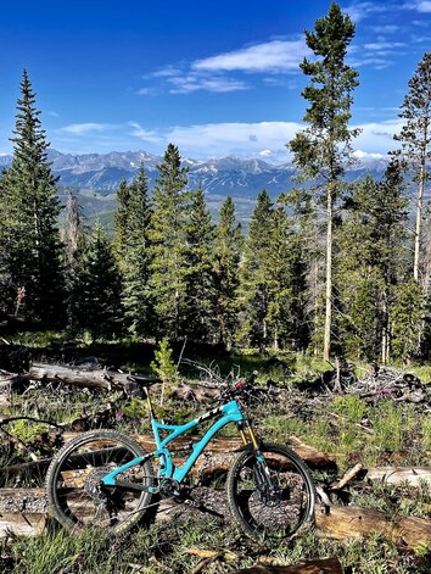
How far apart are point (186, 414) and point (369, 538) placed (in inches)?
154

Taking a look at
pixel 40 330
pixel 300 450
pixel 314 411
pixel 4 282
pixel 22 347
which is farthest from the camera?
pixel 4 282

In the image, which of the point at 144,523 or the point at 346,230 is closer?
the point at 144,523

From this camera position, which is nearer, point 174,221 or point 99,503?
point 99,503

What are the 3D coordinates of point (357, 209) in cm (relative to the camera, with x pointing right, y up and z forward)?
(792, 434, 2698)

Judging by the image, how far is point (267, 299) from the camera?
54.8m

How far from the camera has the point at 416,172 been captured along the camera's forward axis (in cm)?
3437

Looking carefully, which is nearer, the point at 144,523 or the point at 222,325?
the point at 144,523

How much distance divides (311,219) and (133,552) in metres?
25.8

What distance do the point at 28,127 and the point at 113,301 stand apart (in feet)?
59.4

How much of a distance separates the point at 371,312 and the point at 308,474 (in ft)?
133

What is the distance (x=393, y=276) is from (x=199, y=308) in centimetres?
1811

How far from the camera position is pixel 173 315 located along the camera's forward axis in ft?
132

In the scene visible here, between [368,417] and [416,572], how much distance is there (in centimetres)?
451

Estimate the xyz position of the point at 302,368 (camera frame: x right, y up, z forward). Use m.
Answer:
(3.92, -3.69, 21.42)

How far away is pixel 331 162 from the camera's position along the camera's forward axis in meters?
26.1

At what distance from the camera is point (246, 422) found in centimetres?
442

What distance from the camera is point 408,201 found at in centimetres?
3750

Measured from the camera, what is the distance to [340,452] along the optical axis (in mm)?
6435

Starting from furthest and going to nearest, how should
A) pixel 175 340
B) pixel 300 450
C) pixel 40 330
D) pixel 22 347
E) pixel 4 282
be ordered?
pixel 4 282 → pixel 175 340 → pixel 40 330 → pixel 22 347 → pixel 300 450

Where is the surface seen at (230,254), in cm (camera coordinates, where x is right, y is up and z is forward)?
(171, 368, 5403)

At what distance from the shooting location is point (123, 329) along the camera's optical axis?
45937 mm

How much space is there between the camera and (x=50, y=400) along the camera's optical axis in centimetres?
790
